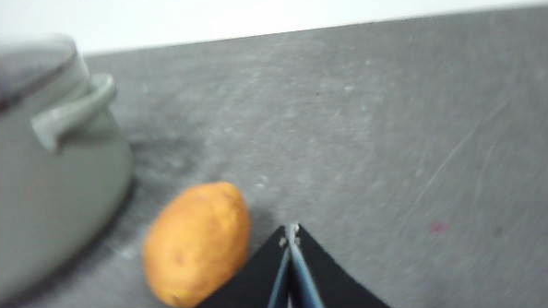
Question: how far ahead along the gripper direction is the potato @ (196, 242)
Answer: Roughly 0.104 m

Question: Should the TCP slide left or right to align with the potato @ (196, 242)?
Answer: Left

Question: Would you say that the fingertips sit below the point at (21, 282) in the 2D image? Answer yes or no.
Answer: No

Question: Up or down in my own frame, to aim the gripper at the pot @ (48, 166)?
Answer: Down

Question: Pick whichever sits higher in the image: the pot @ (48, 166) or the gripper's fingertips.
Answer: The pot @ (48, 166)

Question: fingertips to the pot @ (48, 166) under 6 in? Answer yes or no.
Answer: No

